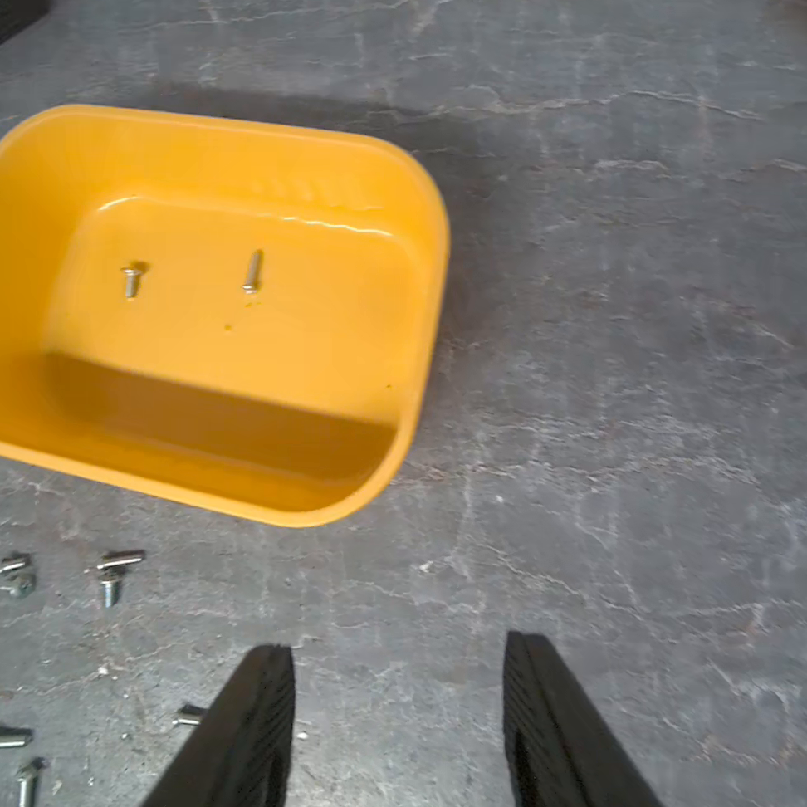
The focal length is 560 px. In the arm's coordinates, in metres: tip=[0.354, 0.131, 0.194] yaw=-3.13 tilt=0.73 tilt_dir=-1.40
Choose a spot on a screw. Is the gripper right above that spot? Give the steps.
Screw: at (31, 770)
Where the gripper would land: (455, 583)
Error right in the image ≈ -0.216 m
Error up in the image ≈ -0.087 m
Image right, in the arm's axes = (cos(yaw), sin(yaw)) = (cos(-3.13), sin(-3.13)) = (-1.000, -0.012)
Image up, in the arm's axes = (-sin(yaw), cos(yaw)) = (0.012, -1.000)
Move = error right · image right + error up · image up = -0.216 · (-1.000, -0.012) + (-0.087) · (0.012, -1.000) = (0.215, 0.090) m
Goal = tip + move = (0.354, 0.131) + (0.215, 0.090) = (0.569, 0.221) m
Distance to move = √(0.215² + 0.090²) = 0.233 m
Lined up (within 0.02 m)? 0.233 ≥ 0.02, so no
